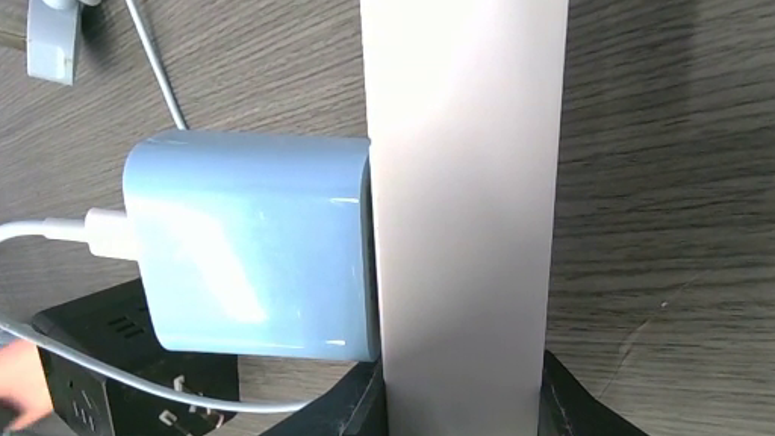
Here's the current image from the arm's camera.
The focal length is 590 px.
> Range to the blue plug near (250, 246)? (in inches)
4.0
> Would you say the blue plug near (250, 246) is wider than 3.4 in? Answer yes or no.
No.
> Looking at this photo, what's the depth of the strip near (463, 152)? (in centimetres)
9.4
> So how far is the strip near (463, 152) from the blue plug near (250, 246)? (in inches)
1.6
